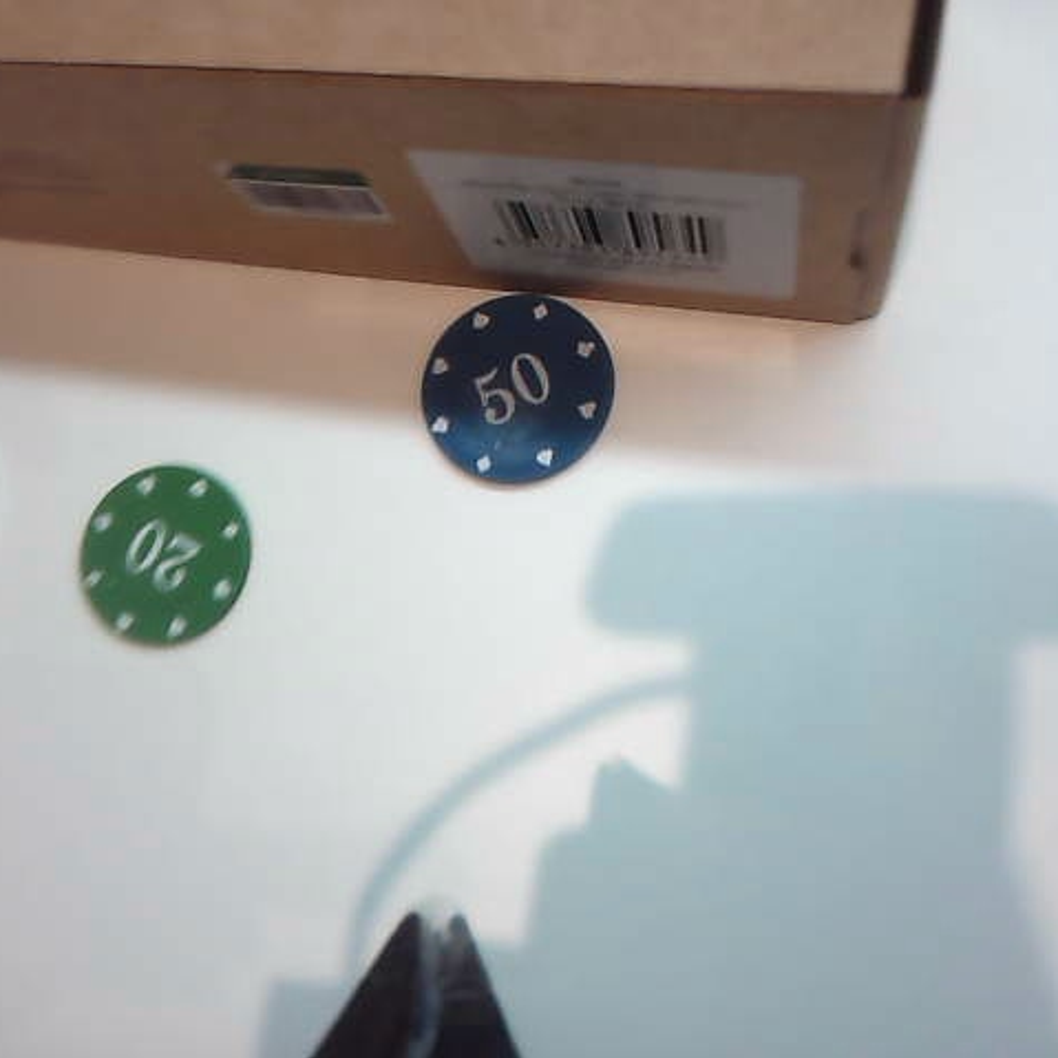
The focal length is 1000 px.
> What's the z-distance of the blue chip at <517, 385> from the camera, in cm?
approximately 19.6 cm
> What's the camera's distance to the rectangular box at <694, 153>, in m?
approximately 0.139 m
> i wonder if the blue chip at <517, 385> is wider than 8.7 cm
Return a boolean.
false
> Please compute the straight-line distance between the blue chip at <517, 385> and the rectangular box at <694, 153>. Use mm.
approximately 67 mm
